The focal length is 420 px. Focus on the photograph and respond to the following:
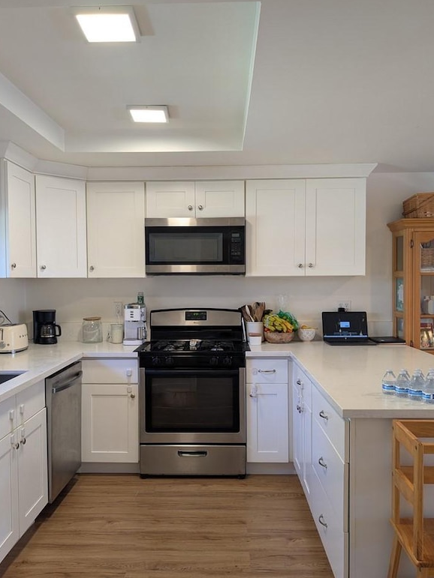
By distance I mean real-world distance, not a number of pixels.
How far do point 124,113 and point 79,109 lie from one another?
0.26 m

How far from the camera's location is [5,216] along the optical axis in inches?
106

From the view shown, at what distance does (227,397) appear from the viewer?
2.97 metres

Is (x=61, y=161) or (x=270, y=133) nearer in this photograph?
(x=270, y=133)

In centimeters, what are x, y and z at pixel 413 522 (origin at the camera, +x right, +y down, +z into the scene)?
(66, 79, 141)

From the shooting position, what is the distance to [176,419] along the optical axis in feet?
9.73

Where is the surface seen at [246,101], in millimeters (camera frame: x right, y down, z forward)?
(153, -974, 2209)

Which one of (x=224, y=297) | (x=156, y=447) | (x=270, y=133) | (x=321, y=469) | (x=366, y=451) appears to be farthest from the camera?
(x=224, y=297)

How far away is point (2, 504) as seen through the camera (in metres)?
1.90

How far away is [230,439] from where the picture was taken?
2.94m

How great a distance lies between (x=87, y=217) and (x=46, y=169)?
44 centimetres

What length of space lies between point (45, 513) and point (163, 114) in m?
2.46

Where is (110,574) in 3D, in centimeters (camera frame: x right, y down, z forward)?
(-50, 135, 195)

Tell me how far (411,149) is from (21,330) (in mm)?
2974

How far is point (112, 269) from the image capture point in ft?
10.7

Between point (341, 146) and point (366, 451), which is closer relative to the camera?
point (366, 451)

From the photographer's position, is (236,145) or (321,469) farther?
(236,145)

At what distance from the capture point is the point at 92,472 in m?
3.04

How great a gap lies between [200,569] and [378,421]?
3.79 feet

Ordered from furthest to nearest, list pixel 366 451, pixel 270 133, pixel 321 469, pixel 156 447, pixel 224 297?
pixel 224 297 > pixel 156 447 > pixel 270 133 > pixel 321 469 > pixel 366 451

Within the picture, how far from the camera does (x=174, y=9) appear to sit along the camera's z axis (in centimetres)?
153

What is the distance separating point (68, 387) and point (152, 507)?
917 millimetres

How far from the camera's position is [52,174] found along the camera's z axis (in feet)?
10.2
